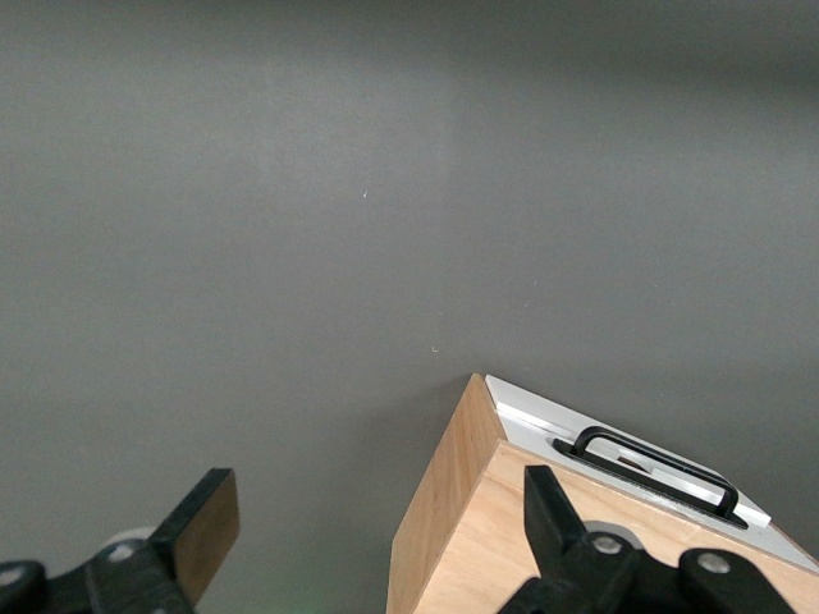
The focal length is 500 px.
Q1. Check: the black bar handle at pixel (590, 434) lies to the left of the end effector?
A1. nope

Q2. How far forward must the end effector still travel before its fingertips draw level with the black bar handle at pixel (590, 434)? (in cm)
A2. 30.1 cm

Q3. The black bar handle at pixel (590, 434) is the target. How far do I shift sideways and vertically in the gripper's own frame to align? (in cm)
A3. right 17.8 cm / down 8.0 cm

